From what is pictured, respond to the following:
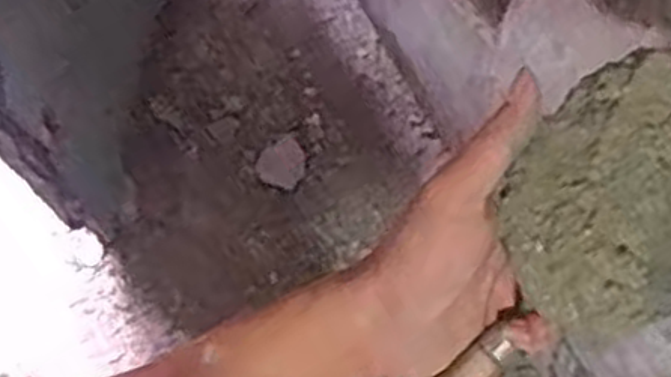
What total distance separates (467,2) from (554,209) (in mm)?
739

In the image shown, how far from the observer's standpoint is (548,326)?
1.417ft

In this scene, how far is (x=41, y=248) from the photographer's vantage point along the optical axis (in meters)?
1.588

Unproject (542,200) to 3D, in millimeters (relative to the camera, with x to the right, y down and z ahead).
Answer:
(94, 5, 444)

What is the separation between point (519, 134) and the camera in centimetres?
41.9

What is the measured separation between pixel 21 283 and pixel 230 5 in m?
0.564

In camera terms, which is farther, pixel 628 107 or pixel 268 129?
pixel 268 129

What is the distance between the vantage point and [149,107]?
1.609 metres

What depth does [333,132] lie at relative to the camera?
1586mm

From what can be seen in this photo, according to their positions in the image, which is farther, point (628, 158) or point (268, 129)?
point (268, 129)

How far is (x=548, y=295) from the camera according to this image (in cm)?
42.7

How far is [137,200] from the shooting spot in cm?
155.8

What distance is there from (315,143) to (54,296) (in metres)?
0.466

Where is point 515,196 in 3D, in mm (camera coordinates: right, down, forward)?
(83, 3, 447)

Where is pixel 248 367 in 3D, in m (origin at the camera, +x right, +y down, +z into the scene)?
(-0.038, 0.079, 0.441)

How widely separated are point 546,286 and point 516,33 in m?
0.637

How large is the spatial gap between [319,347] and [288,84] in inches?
50.56

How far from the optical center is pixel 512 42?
40.87 inches

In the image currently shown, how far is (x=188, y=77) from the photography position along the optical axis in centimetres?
167.5

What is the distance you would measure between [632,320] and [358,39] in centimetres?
128.5
